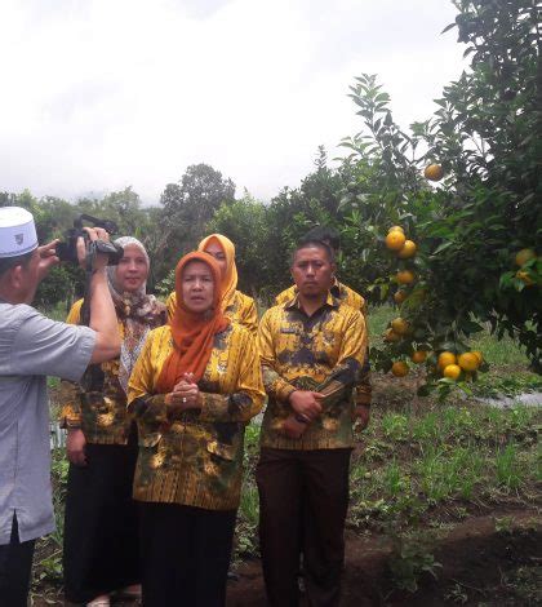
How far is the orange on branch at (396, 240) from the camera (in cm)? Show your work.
Edges: (395, 230), (395, 251)
Real span ≈ 7.8 cm
Apparent span = 251 - 230 = 21 px
Focal length ≈ 680 px
Depth = focal length × real span / apparent span = 680 × 7.8 / 21 = 252.6 cm
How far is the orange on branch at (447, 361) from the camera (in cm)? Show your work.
Edges: (443, 351), (443, 370)
Real span ≈ 6.9 cm
Apparent span = 370 - 351 = 19 px
Depth = focal length × real span / apparent span = 680 × 6.9 / 19 = 246.9 cm
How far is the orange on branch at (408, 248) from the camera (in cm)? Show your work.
Edges: (407, 239), (407, 258)
Real span ≈ 7.3 cm
Apparent span = 258 - 239 = 19 px
Depth = focal length × real span / apparent span = 680 × 7.3 / 19 = 261.3 cm
